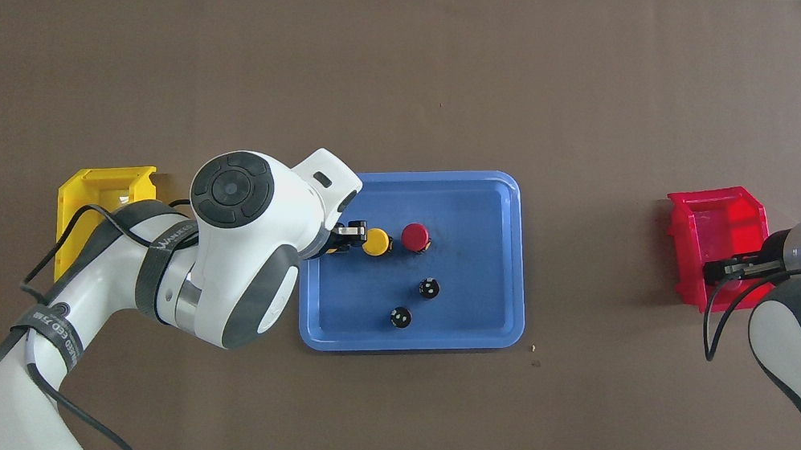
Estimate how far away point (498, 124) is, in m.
0.875
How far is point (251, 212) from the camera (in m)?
0.453
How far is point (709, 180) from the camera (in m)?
0.861
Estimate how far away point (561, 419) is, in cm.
82.0
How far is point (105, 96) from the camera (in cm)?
88.2
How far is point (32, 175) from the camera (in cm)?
87.2
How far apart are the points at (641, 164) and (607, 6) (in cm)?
26.3
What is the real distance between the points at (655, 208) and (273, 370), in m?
0.638
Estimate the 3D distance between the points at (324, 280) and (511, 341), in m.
0.298
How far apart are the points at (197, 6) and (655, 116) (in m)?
0.759
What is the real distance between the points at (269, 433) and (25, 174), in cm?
56.3
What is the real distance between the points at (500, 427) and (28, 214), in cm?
80.3
